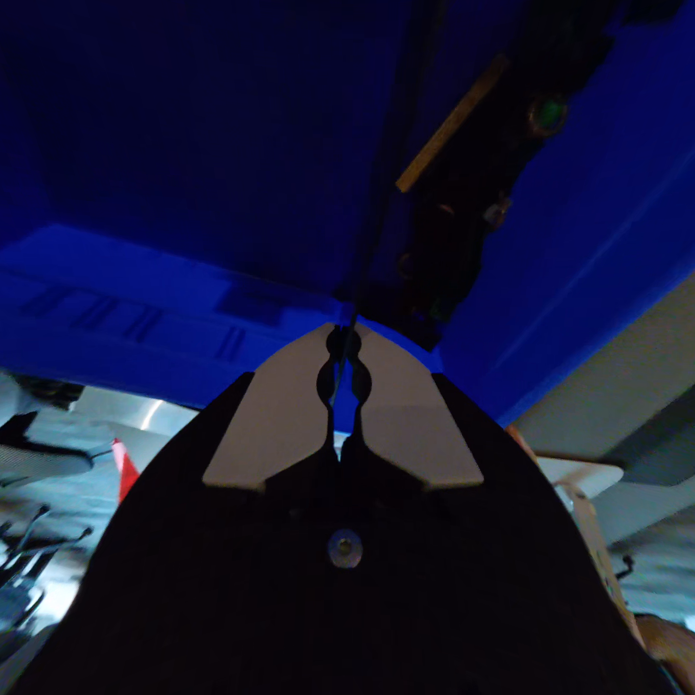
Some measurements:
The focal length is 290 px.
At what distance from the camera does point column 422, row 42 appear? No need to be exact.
13cm
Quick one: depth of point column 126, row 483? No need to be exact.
111cm
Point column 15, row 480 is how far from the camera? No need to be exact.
186cm
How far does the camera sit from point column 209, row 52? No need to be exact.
13cm
